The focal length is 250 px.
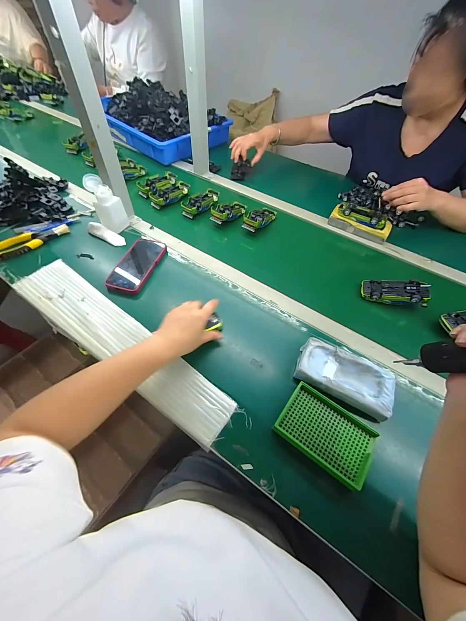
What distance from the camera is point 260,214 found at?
27.54 inches

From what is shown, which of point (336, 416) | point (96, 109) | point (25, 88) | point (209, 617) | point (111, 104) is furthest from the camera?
point (25, 88)

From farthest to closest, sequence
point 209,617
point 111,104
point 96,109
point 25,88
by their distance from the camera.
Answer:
point 25,88, point 111,104, point 96,109, point 209,617

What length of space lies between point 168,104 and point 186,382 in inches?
37.39

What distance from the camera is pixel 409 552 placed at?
308 mm

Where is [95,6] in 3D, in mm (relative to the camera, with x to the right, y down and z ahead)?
(-546, -1203, 985)

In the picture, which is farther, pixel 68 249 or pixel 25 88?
pixel 25 88

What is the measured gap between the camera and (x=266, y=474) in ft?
1.19

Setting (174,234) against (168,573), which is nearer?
(168,573)

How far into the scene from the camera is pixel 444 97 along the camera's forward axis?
1.958ft

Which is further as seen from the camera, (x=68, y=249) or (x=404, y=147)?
(x=404, y=147)

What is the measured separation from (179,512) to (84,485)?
373 mm

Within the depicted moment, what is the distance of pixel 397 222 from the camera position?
2.372ft

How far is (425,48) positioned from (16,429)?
0.99m

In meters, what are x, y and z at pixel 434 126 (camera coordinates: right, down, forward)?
(0.565, -0.515, 0.695)

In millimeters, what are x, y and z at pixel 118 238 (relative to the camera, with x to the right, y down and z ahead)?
(-296, -187, 642)

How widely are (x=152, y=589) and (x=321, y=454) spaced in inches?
10.68

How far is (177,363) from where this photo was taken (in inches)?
17.66

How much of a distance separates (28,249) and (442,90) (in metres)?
1.05

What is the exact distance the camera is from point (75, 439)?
12.61 inches

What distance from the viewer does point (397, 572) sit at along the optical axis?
0.991ft

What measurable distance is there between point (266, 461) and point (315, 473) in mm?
78

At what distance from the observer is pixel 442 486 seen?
0.26m
